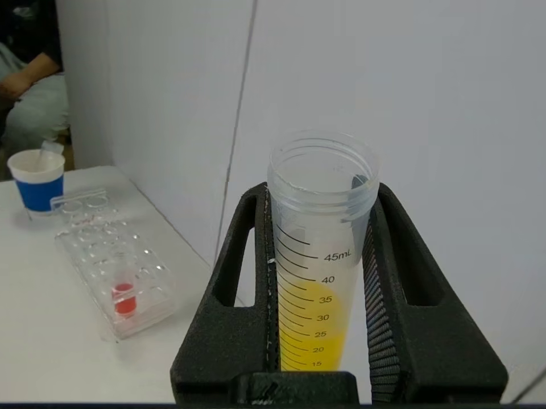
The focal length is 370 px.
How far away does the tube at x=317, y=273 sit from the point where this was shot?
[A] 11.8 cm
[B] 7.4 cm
A
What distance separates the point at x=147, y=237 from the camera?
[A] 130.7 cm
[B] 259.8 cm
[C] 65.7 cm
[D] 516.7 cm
C
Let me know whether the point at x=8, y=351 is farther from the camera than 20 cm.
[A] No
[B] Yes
B
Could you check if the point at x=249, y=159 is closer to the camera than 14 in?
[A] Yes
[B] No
B
